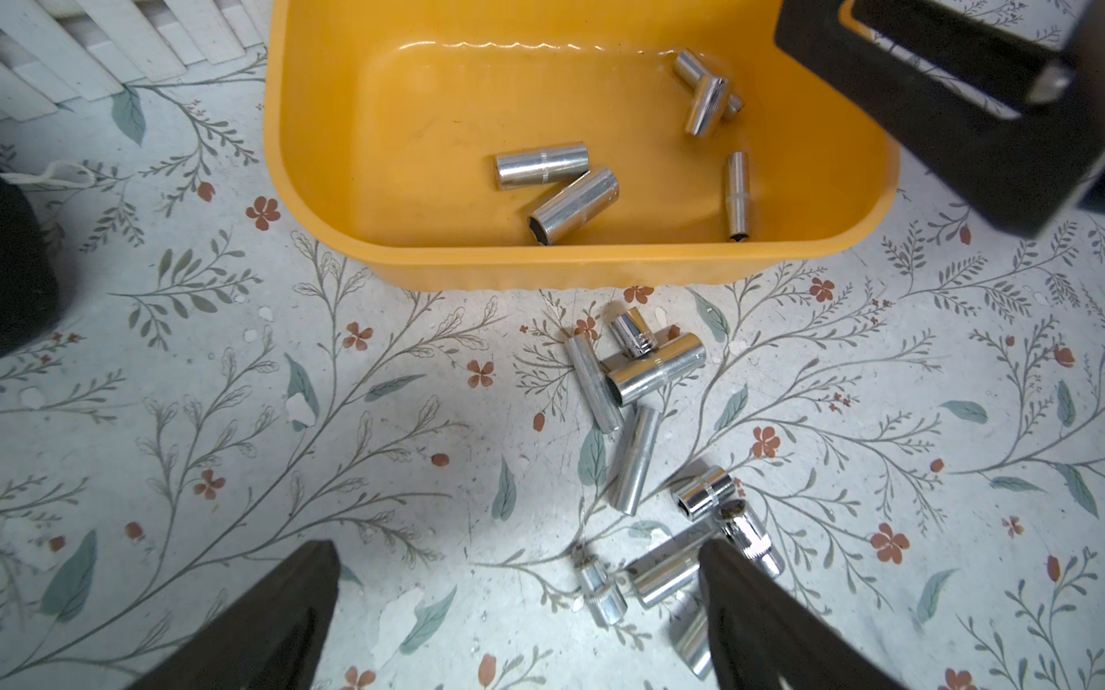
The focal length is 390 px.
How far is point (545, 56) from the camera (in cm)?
22.0
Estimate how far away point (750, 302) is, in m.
0.206
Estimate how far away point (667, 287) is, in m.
0.204
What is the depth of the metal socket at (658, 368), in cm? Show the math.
Actual size ~ 5.1 cm
Endpoints: (611, 393), (702, 345)
Size in the image = sqrt((702 - 611)**2 + (393 - 345)**2) = 103 px
Distance = focal length * actual size / size in the image = 390 * 5.1 / 103 = 19.3 cm
